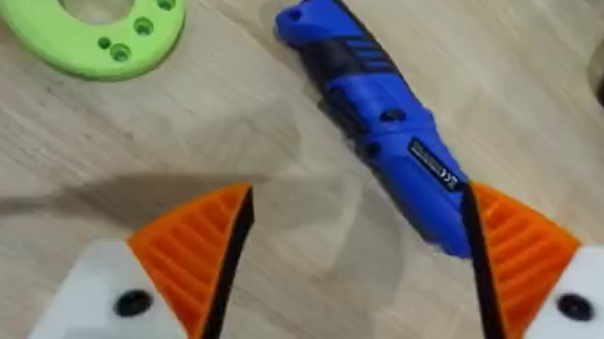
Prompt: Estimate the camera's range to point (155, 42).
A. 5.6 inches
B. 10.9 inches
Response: B.

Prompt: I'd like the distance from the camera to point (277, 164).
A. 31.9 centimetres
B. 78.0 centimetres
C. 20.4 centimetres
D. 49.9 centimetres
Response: A.

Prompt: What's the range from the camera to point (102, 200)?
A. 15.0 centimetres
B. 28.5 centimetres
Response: B.

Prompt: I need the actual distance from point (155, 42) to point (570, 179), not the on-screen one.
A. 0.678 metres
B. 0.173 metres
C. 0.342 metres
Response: C.

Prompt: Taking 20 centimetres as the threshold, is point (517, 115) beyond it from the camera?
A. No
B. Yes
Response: B.

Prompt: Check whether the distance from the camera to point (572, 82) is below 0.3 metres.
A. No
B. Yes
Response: A.

